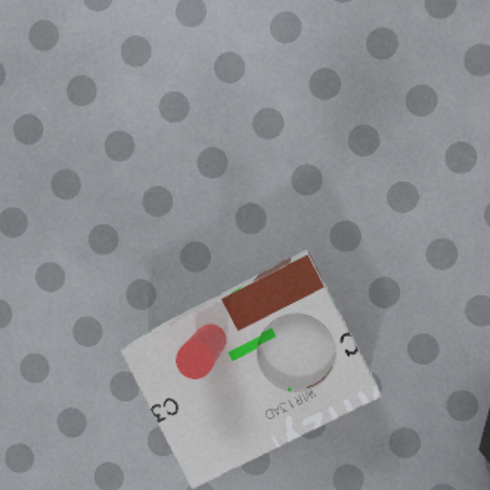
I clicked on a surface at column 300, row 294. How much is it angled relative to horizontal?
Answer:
Roughly 0°
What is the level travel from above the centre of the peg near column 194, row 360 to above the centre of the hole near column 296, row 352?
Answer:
Roughly 29 mm
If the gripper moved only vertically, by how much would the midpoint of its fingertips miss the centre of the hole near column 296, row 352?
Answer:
Roughly 21 mm
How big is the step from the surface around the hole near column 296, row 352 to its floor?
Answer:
Roughly 5 mm
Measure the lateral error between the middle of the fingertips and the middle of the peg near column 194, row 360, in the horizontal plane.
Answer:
Roughly 42 mm
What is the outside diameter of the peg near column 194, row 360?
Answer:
Roughly 11 mm
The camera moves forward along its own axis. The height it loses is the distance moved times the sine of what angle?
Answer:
Roughly 84°
